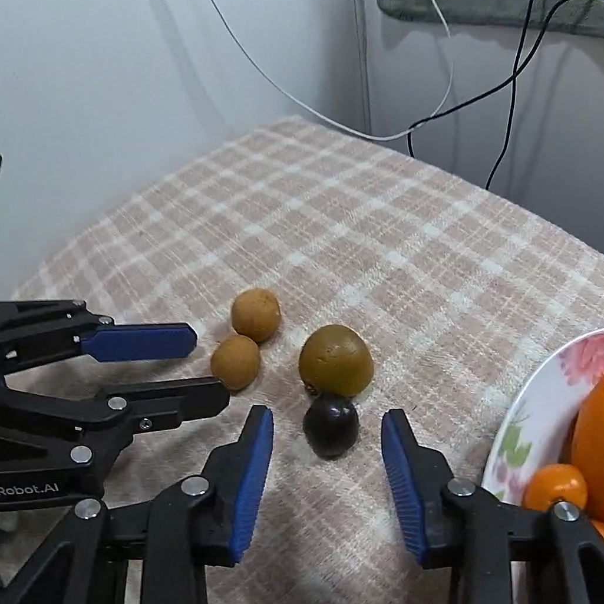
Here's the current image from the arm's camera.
Reply with right or left: which side of the plate at [534, 428] is the green-brown round fruit at [334, 354] on in the image? Answer: left
In the wrist camera image, does the small dark round fruit at [331, 421] need to be moved right or left to be at the plate at [534, 428]? Answer: right
Is the small dark round fruit at [331, 421] more than 0.4 inches wide? Reply YES or NO. Answer: YES
